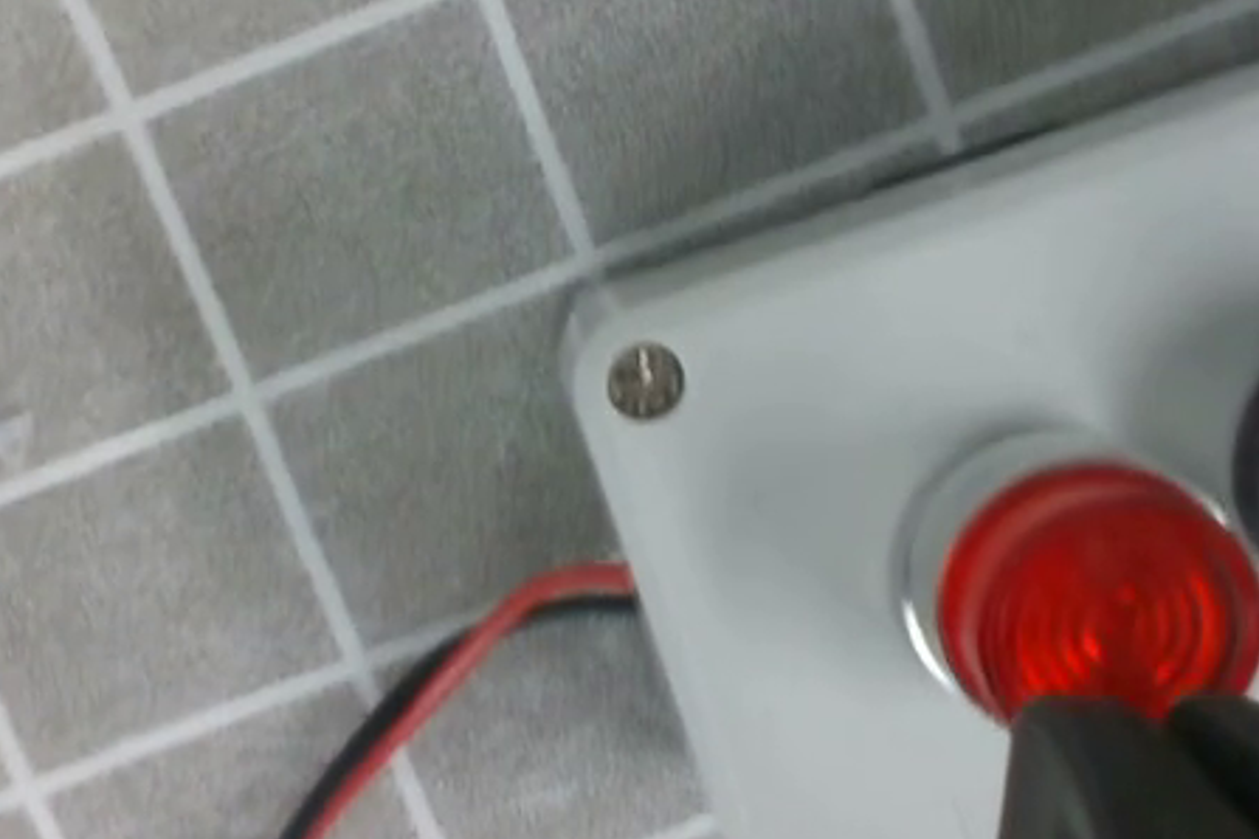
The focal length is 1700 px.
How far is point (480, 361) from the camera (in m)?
0.217
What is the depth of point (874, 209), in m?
0.164
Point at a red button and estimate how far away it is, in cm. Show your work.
Pixel: (1099, 601)
Endpoints: (904, 581), (1253, 568)
Apparent size = √((1253 - 904)² + (581 - 568)²) = 349 px
Physical size ≈ 2.9 cm
Depth = focal length · physical size / apparent size = 1700 · 2.9 / 349 = 14.1 cm
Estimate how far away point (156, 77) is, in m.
0.213
